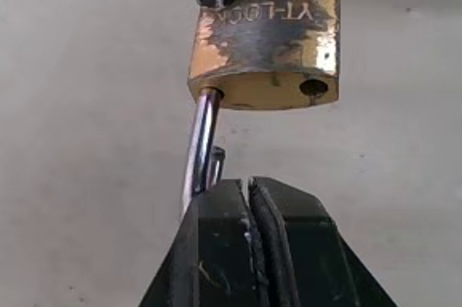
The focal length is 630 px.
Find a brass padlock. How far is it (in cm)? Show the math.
Pixel: (264, 58)
Edge pixels: (195, 35), (339, 35)
Apparent span = 339 − 195 = 144 px
True span ≈ 2.4 cm
Distance from the camera = focal length × true span ÷ apparent span = 630 × 2.4 ÷ 144 = 10.5 cm
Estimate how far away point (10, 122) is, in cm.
21.2
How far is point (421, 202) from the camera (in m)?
0.201
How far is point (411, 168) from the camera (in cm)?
20.9
